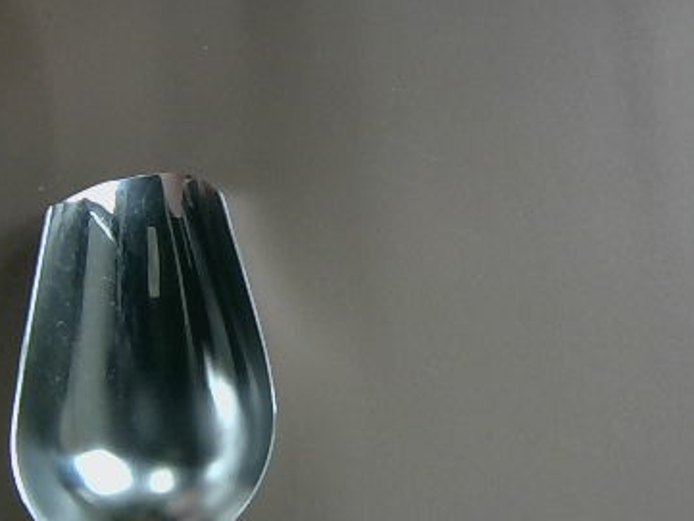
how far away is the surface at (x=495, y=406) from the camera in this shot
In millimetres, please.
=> 365 millimetres.
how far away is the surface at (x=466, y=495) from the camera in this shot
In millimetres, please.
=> 367 millimetres.
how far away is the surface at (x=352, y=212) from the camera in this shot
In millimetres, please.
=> 369 millimetres.
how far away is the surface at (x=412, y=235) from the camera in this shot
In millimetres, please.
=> 367 millimetres.
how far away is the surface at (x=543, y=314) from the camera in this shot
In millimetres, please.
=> 362 millimetres.
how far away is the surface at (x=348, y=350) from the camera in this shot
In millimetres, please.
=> 371 millimetres.
